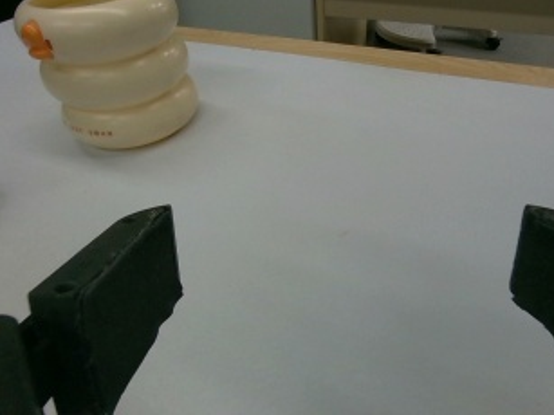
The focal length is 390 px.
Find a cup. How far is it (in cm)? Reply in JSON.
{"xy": [103, 58], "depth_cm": 24.4}
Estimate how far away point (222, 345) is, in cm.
17.2
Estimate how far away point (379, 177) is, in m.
0.253
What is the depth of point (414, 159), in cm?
26.6
